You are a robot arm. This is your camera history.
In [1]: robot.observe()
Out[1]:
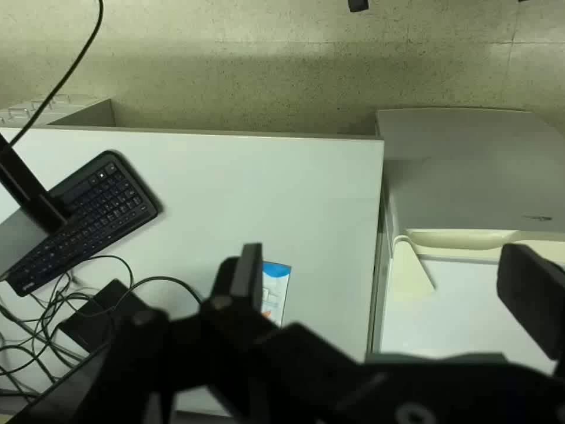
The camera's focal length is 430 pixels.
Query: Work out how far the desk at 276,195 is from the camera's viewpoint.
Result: 34.1 inches.
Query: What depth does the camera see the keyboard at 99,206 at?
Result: 37.4 inches.
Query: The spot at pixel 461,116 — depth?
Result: 54.3 inches.
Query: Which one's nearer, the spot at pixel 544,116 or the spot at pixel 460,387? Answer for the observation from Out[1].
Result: The spot at pixel 460,387.
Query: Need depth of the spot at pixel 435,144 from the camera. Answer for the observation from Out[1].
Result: 44.0 inches.
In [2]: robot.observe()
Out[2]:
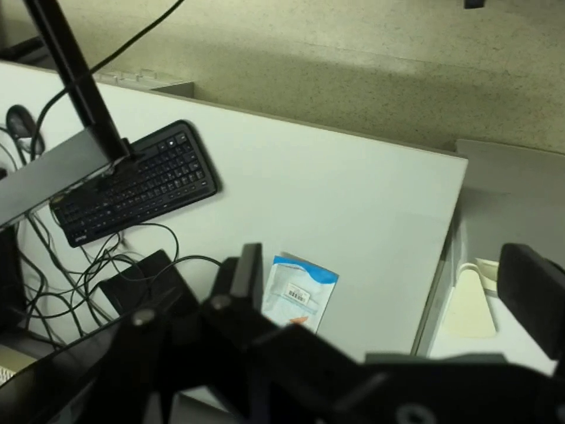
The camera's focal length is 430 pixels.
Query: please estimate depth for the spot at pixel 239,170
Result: 35.0 inches.
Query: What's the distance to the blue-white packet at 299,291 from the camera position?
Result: 36.6 inches.
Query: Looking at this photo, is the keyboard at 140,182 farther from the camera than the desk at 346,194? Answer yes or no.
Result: Yes.
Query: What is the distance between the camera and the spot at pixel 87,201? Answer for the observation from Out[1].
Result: 37.4 inches.
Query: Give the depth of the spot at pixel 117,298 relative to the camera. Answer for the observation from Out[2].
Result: 46.5 inches.
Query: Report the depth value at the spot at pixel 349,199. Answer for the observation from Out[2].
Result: 32.2 inches.
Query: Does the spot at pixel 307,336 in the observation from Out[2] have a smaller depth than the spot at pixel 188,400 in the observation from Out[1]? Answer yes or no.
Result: Yes.
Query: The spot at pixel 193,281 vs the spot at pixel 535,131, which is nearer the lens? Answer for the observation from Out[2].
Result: The spot at pixel 193,281.
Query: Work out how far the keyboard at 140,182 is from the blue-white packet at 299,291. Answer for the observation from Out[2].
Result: 17.0 inches.
